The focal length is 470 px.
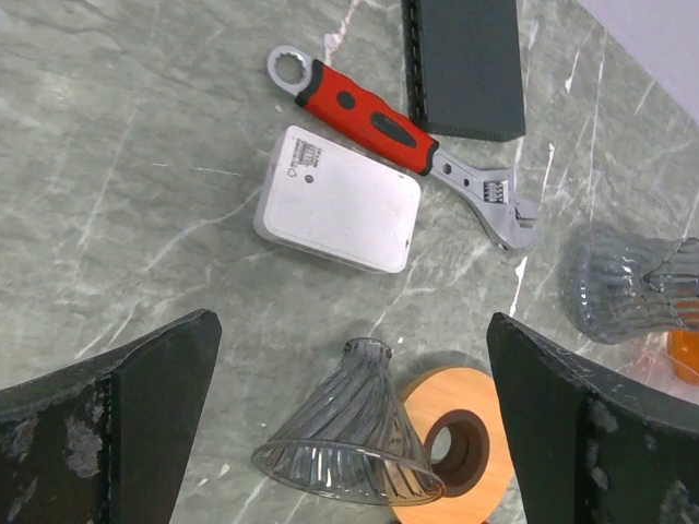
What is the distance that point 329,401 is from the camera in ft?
0.851

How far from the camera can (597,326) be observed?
41.3cm

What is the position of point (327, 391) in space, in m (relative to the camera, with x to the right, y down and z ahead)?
(-0.013, 0.074, 0.271)

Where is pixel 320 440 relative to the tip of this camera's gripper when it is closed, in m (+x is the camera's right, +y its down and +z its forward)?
(-0.014, 0.068, 0.079)

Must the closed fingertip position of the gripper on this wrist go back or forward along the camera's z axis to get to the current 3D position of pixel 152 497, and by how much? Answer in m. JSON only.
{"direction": "back", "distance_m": 0.042}

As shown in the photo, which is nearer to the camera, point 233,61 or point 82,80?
point 82,80

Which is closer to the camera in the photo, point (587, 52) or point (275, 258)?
point (275, 258)

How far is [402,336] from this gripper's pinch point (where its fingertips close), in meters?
0.204

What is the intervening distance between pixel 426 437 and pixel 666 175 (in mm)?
428

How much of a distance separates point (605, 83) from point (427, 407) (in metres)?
0.387

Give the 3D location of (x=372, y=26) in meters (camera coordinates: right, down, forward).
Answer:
(0.018, -0.174, 0.348)

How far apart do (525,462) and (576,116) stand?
1.406ft

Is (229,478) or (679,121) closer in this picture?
(229,478)

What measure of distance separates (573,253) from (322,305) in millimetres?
259

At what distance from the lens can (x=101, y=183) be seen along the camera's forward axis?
0.263m

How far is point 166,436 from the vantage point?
0.114 metres

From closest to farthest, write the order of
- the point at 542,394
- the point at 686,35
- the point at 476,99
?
the point at 542,394
the point at 476,99
the point at 686,35

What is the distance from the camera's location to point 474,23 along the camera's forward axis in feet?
1.185

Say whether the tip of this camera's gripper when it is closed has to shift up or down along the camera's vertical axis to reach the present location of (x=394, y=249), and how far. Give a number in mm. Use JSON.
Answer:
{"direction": "up", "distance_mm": 27}

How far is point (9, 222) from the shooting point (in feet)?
0.799

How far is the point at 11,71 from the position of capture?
24.7 cm

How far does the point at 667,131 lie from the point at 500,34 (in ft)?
0.953

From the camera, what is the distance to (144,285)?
10.62 inches

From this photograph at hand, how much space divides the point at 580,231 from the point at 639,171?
12.3 centimetres

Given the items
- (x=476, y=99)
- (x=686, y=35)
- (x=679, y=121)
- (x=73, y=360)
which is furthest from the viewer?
(x=679, y=121)

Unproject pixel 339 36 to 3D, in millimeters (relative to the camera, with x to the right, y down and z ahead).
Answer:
(-7, -160, 335)

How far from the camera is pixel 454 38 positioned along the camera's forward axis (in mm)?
351
